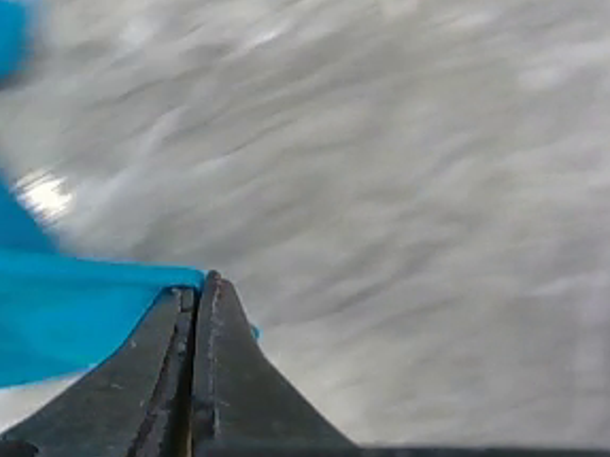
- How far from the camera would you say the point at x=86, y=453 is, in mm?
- Looks like 75 mm.
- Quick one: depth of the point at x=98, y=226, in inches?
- It's roughly 10.6 in from the lens.
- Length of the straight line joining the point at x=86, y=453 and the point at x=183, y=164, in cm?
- Around 20.3 cm, point to point.
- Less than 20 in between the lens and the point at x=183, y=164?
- yes
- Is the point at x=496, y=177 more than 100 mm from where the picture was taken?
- yes
